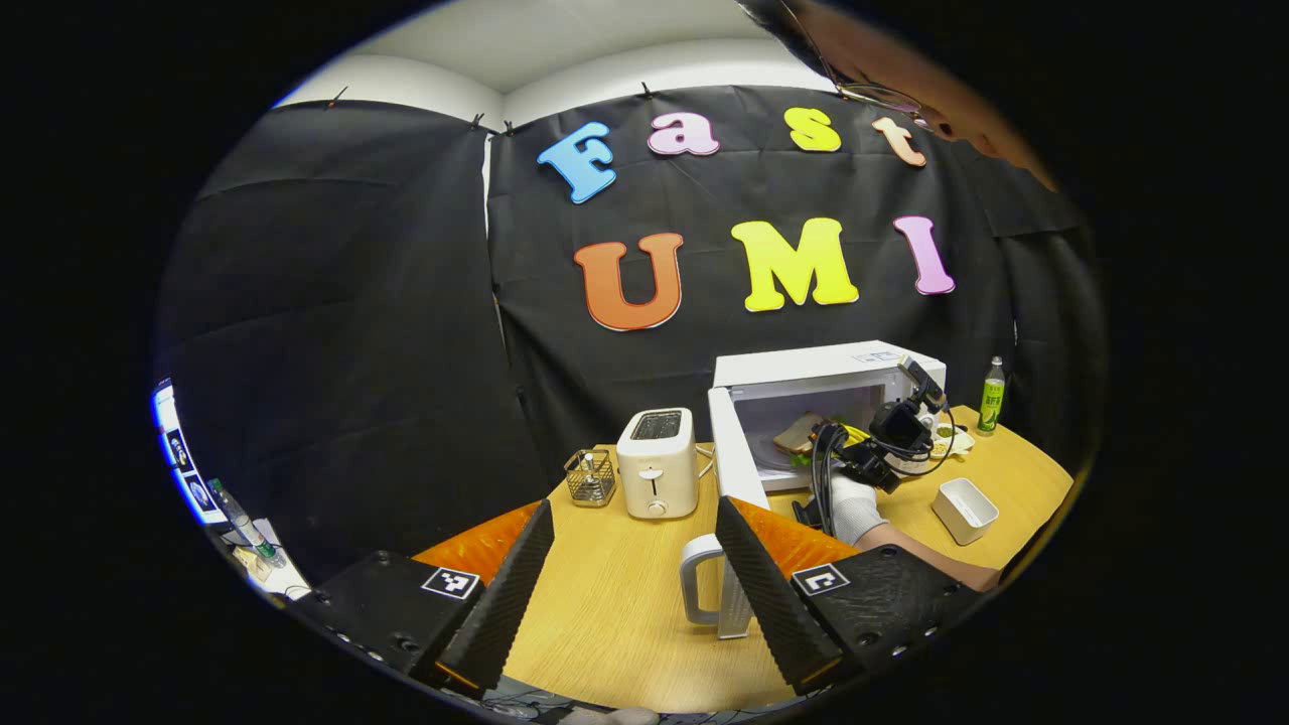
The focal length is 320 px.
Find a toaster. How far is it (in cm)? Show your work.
Location: (658, 463)
Endpoints: (618, 469), (697, 460)
Apparent size = √((697 − 618)² + (469 − 460)²) = 80 px
Real size ≈ 13.0 cm
Distance = focal length × real size / apparent size = 320 × 13.0 / 80 = 52.0 cm
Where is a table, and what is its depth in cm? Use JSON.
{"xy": [614, 604], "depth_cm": 31.5}
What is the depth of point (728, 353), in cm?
87.0
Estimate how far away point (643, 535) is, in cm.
47.2
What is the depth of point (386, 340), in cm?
58.9
